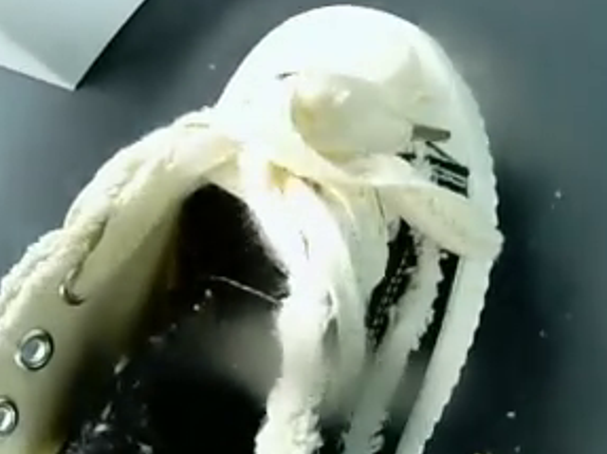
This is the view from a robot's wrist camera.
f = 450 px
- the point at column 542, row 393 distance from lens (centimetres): 12.1
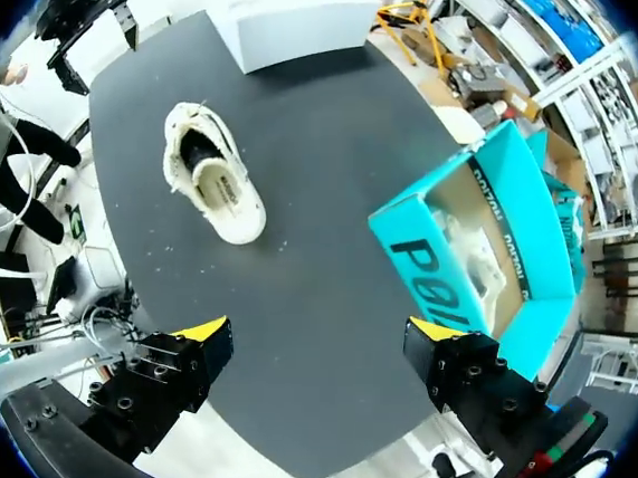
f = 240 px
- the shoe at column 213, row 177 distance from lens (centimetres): 30.4
